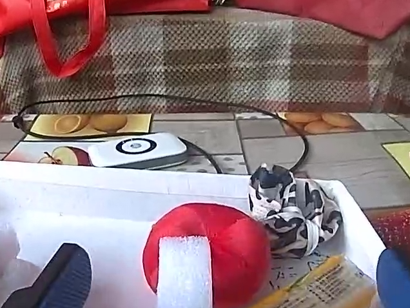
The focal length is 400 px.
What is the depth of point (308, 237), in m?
0.234
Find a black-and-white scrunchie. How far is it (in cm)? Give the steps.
Location: (293, 209)
Edges: (271, 166), (314, 249)
Size in pixels = √((314 - 271)² + (249 - 166)²) = 93 px
Real size ≈ 6.0 cm
Depth = focal length × real size / size in pixels = 400 × 6.0 / 93 = 25.8 cm
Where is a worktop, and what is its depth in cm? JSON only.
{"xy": [367, 147], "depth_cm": 41.8}
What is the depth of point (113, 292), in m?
0.210
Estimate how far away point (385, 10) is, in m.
0.521
